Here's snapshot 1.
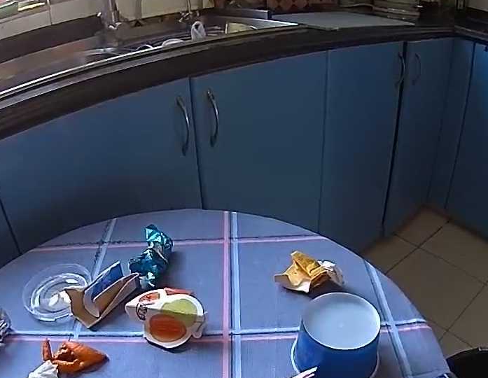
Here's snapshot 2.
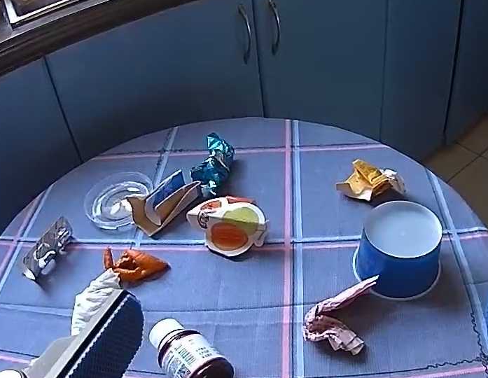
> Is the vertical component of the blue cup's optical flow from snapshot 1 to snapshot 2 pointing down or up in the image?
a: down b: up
b
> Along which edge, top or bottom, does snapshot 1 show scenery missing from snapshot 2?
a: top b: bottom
a
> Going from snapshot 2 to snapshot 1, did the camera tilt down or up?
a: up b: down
a
